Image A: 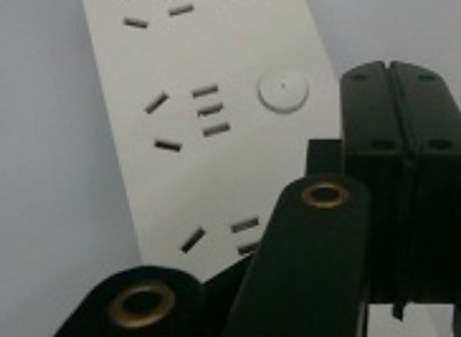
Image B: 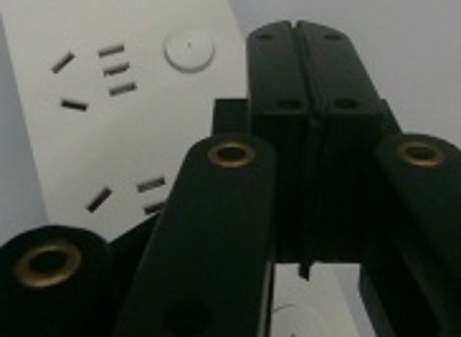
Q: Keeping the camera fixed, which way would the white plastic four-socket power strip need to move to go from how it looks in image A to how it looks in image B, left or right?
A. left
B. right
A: A. left
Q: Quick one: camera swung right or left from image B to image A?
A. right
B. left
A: B. left
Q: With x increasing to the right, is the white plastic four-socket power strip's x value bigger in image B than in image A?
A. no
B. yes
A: A. no
